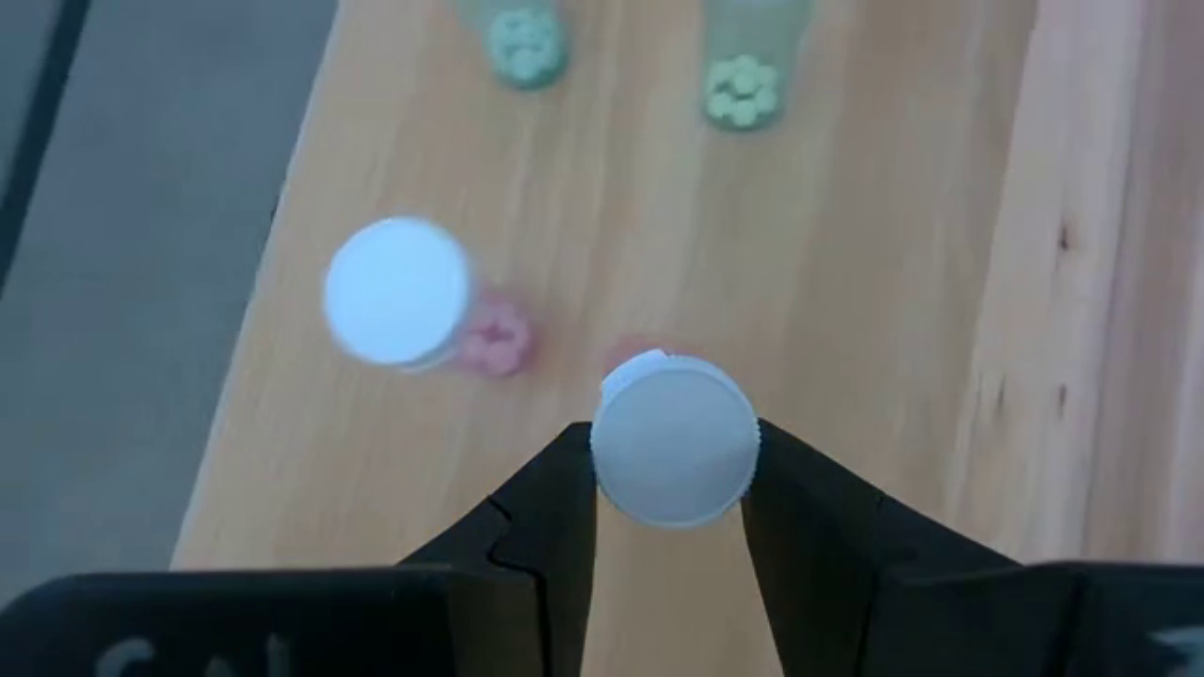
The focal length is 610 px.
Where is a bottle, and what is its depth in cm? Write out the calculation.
Position in the image: (742, 96)
Opposite edges: (704, 64), (794, 64)
Apparent span = 794 - 704 = 90 px
True span: about 2.4 cm
Distance from the camera = focal length * true span / apparent span = 610 * 2.4 / 90 = 16.3 cm
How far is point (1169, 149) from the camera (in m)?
0.29
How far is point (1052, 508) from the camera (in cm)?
27.7
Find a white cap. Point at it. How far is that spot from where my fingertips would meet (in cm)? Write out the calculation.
Where the fingertips would meet: pixel (665, 451), depth: about 11.0 cm
White cap: pixel (674, 435), depth: about 9.0 cm
Forward = object depth - fingertip depth = 9.0 - 11.0 = -2.0 cm
Right of the fingertips: about 0.0 cm
Down from the fingertips: about -0.6 cm
Total distance = sqrt(forward^2 + right^2 + down^2) = sqrt((-2.0)^2 + 0.0^2 + (-0.6)^2) = 2.1 cm
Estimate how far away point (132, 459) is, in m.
1.21
